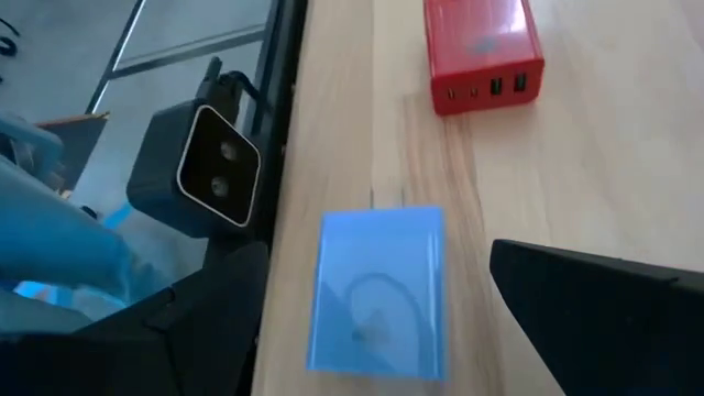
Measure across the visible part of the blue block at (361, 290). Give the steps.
True span ≈ 4.4 cm
Edges: (315, 289), (445, 294)
Span in the image = sqrt((445 - 315)^2 + (294 - 289)^2) = 130 px
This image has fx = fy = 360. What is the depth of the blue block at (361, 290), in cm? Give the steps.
Distance from the camera = focal length * true span / span in the image = 360 * 4.4 / 130 = 12.2 cm
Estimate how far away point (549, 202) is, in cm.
14.0
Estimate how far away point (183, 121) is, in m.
0.141
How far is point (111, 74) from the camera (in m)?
1.893
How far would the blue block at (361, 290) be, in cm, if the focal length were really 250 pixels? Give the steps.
Distance from the camera = focal length * true span / span in the image = 250 * 4.4 / 130 = 8.5 cm
